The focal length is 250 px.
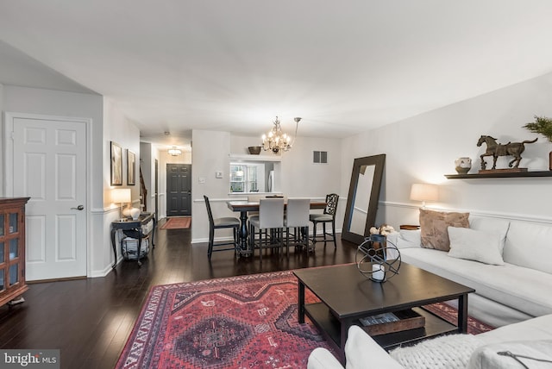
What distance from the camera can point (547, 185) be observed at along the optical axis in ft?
8.45

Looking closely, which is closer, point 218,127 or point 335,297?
point 335,297

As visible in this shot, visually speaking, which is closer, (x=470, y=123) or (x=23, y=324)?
(x=23, y=324)

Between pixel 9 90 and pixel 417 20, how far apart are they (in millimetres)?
4265

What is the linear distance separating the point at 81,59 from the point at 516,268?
4.44 metres

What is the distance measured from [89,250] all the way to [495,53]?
487cm

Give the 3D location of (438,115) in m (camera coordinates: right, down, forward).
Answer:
(2.44, -1.03, 3.75)

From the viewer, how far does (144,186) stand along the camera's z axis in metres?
6.60

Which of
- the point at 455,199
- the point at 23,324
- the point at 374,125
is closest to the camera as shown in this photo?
the point at 23,324

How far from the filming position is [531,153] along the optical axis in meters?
2.71

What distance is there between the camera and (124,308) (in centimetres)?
242

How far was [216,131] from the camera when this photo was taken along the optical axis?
5203 mm

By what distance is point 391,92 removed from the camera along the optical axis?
3107 millimetres

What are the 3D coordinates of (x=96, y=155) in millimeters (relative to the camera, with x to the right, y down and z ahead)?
(-2313, -372, 3209)

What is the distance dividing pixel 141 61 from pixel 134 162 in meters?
3.10

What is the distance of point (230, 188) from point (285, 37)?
4.02 metres

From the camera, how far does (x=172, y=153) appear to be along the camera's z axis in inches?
293

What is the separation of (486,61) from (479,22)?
2.59ft

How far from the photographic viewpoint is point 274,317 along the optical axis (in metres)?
2.23

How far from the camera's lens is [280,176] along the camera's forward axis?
5.84 meters

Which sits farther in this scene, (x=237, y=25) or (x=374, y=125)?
(x=374, y=125)

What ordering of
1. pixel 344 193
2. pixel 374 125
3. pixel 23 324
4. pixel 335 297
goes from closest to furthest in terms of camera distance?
pixel 335 297
pixel 23 324
pixel 374 125
pixel 344 193

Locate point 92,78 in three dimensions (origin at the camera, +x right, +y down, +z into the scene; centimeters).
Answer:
(-197, -114, 269)
